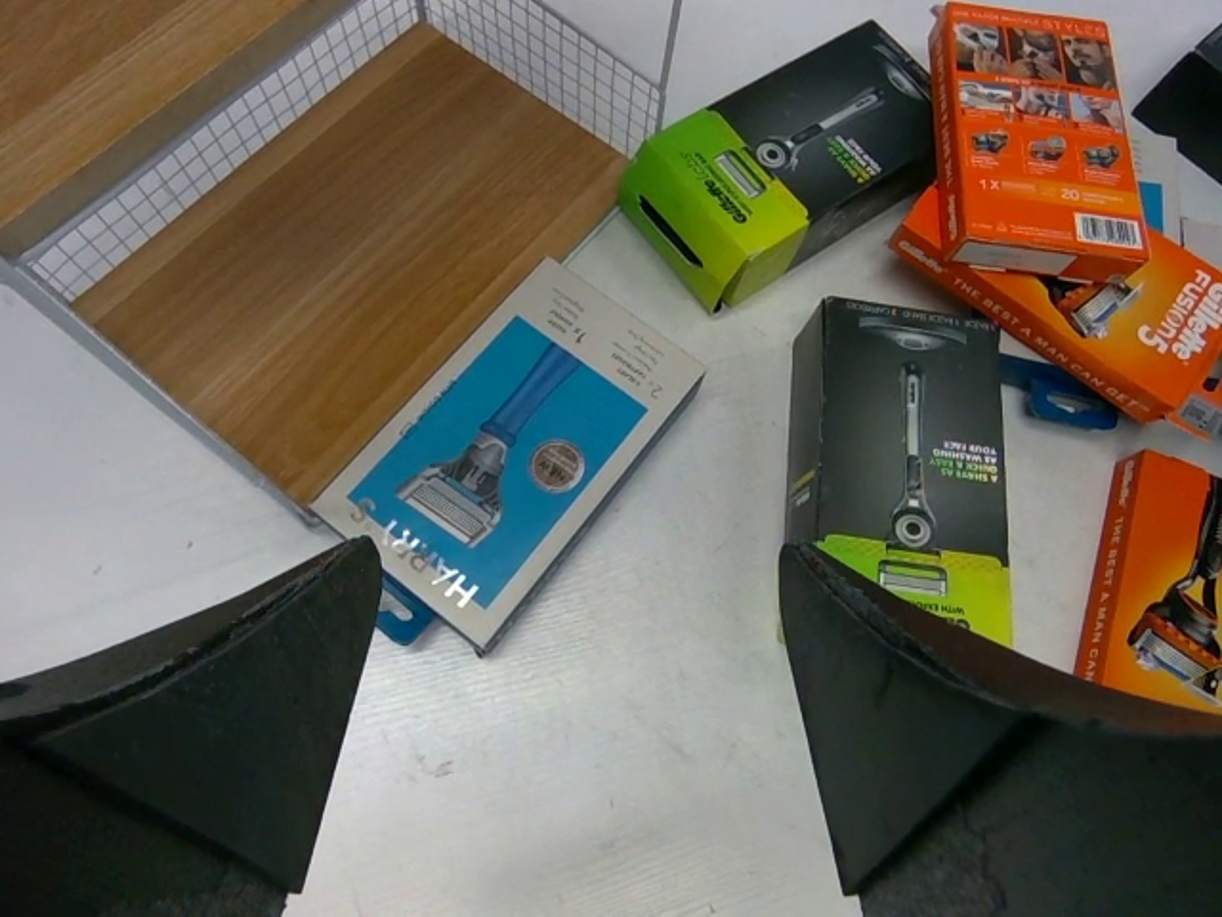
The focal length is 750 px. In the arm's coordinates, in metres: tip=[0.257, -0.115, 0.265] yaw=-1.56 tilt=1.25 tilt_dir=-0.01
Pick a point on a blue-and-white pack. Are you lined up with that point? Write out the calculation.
Blue-and-white pack: pixel (472, 491)
Going straight down, the gripper lands at: (563, 672)
Error right in the image ≈ -0.049 m
Error up in the image ≈ 0.084 m
Image right, in the arm's axes = (cos(yaw), sin(yaw)) = (cos(-1.56), sin(-1.56)) = (0.011, -1.000)
Image up, in the arm's axes = (-sin(yaw), cos(yaw)) = (1.000, 0.011)
Move = error right × image right + error up × image up = -0.049 × (0.011, -1.000) + 0.084 × (1.000, 0.011) = (0.083, 0.050) m
Target = tip + move = (0.257, -0.115) + (0.083, 0.050) = (0.340, -0.065) m
Distance to move = √(0.083² + 0.050²) = 0.097 m
Lined up (within 0.02 m)? 0.097 ≥ 0.02, so no
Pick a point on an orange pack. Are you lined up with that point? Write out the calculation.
Orange pack: pixel (1037, 176)
Going straight down, the gripper lands at: (563, 672)
Error right in the image ≈ 0.243 m
Error up in the image ≈ 0.253 m
Image right, in the arm's axes = (cos(yaw), sin(yaw)) = (cos(-1.56), sin(-1.56)) = (0.011, -1.000)
Image up, in the arm's axes = (-sin(yaw), cos(yaw)) = (1.000, 0.011)
Move = error right × image right + error up × image up = 0.243 × (0.011, -1.000) + 0.253 × (1.000, 0.011) = (0.256, -0.240) m
Target = tip + move = (0.257, -0.115) + (0.256, -0.240) = (0.513, -0.355) m
Distance to move = √(0.256² + (-0.240)²) = 0.351 m
Lined up (within 0.02 m)? 0.351 ≥ 0.02, so no
